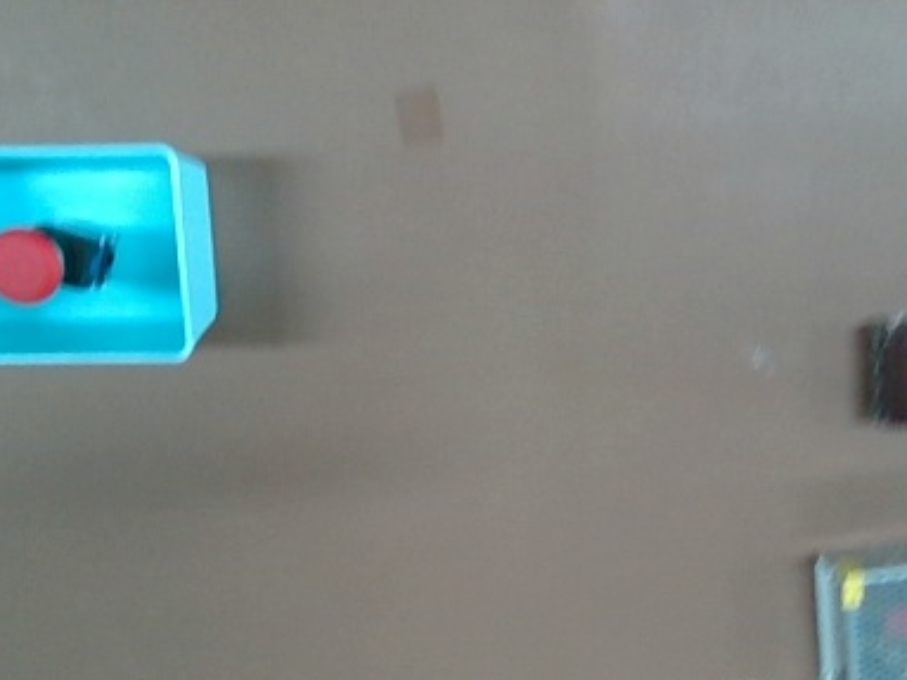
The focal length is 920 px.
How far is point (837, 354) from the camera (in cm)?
56.0
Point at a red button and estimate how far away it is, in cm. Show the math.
Position in the image: (22, 257)
Edges: (23, 228), (23, 302)
Size in the image = 302 - 228 = 74 px
Physical size ≈ 3.7 cm
Distance = focal length · physical size / size in the image = 920 · 3.7 / 74 = 46.0 cm
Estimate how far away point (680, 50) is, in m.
0.519
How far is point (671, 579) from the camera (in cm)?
58.9
